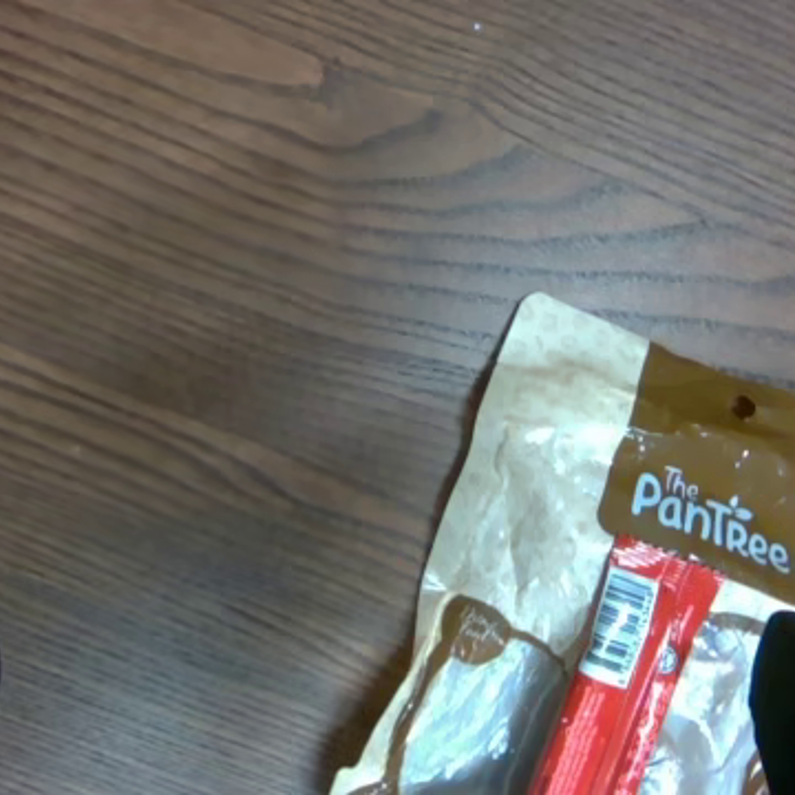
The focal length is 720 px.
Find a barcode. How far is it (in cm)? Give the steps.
Location: (630, 592)
Endpoints: (604, 680), (636, 575)
Size in pixels = √((636 - 604)² + (680 - 575)²) = 110 px
True size ≈ 3.2 cm
Distance = focal length × true size / size in pixels = 720 × 3.2 / 110 = 20.9 cm
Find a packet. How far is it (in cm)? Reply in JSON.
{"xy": [663, 453], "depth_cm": 21.9}
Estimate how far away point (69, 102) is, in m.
0.23
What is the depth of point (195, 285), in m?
0.23
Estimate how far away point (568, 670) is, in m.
0.22
